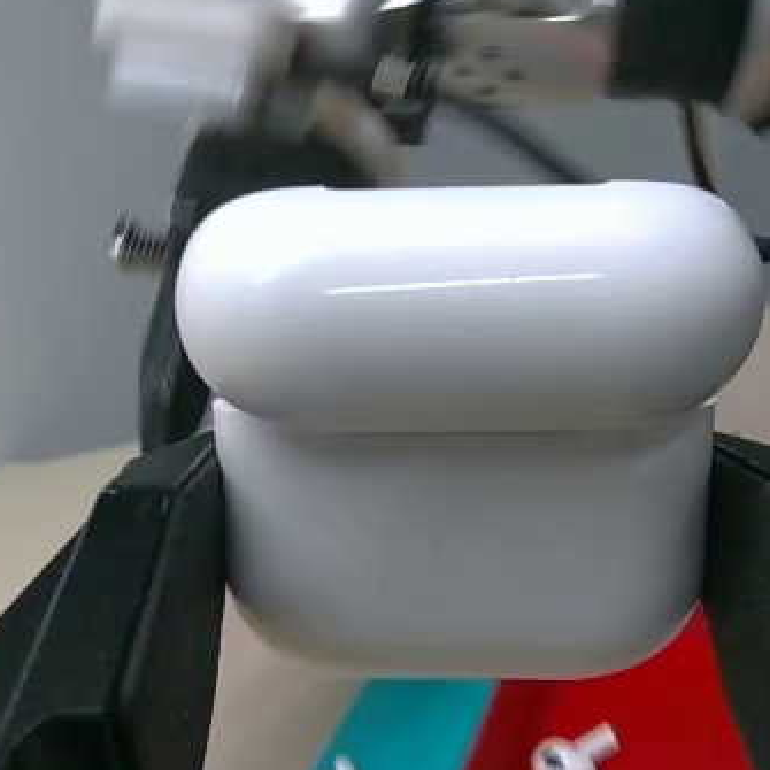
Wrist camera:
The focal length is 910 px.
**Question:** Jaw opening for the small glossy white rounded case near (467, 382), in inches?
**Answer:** 1.9 inches

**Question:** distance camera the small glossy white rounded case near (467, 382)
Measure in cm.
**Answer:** 7.5 centimetres

